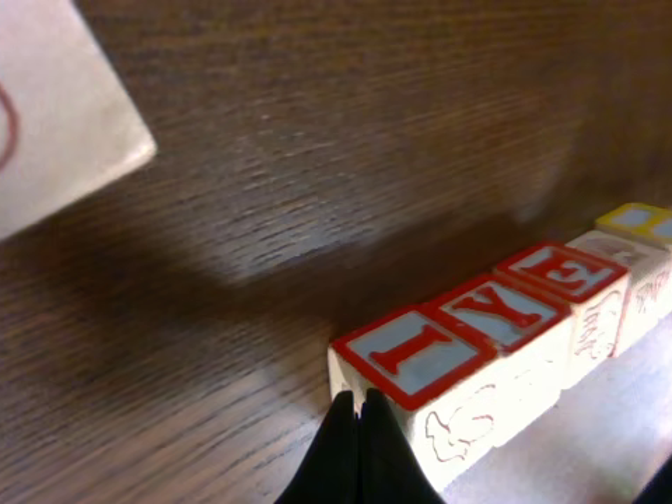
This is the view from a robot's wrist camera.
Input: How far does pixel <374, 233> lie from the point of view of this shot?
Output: 0.107m
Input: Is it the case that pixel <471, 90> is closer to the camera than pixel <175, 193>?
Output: nope
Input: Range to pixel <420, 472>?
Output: 0.063m
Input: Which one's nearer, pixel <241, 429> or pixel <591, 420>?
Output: pixel <241, 429>
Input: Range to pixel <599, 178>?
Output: 0.160m
